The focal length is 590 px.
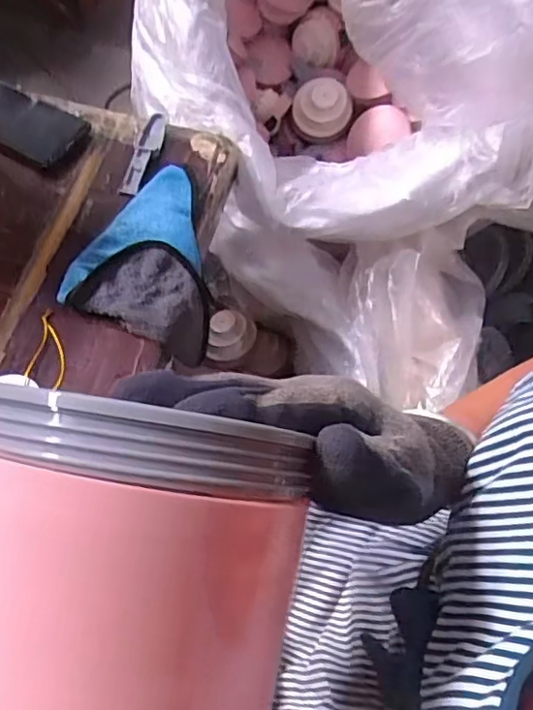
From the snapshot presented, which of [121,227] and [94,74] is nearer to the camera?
[121,227]

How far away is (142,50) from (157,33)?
5.1 cm

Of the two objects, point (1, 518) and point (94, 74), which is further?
point (94, 74)

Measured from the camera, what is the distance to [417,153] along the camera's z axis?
0.685 metres

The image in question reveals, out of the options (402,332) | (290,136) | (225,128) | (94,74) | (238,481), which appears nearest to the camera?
(238,481)

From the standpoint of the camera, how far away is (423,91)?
0.645m

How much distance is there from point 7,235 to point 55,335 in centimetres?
12.1

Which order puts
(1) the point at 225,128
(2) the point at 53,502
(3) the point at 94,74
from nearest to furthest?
(2) the point at 53,502
(1) the point at 225,128
(3) the point at 94,74

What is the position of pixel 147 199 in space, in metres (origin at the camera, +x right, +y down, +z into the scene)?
(-0.113, -0.145, 0.552)

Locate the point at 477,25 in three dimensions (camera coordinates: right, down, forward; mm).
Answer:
(192, -304, 593)

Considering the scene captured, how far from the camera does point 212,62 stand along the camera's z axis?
2.029ft

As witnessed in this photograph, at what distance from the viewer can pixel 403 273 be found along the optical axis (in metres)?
0.681

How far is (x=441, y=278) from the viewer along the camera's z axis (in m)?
0.712

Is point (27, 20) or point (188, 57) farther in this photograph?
point (27, 20)

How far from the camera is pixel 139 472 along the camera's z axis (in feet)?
0.560

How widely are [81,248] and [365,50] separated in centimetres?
42.7

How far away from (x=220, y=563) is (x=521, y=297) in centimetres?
96.5

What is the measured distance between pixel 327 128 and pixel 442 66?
0.248 m

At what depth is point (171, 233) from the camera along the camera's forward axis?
1.716 ft

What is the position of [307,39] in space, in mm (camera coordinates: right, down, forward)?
(53, -442, 869)

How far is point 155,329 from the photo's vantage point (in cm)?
48.9

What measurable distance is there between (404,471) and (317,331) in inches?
18.44

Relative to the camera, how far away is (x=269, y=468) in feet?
0.625
